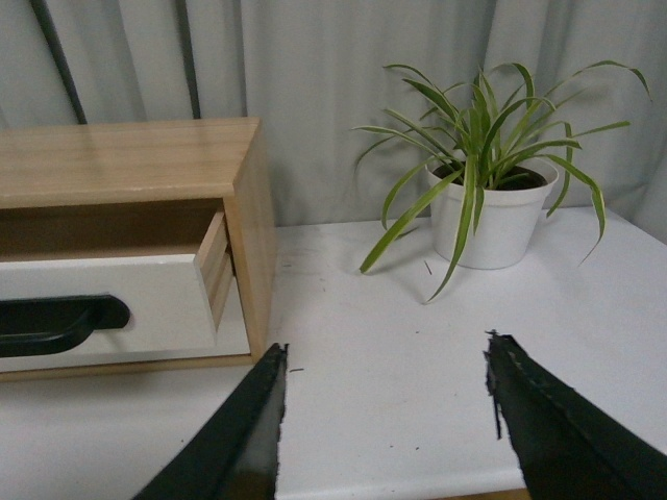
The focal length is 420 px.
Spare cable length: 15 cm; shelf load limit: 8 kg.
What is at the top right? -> It is a green, long-leaved plant in a pot.
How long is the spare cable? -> The spare cable is 15 cm long.
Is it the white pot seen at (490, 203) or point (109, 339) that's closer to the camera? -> Point (109, 339), by the look of it.
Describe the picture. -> A wooden cabinet with a partly open white drawer and a potted plant sit on a white surface in front of grey curtains, with dark gripper fingers at the bottom edge.
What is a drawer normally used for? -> Storing things
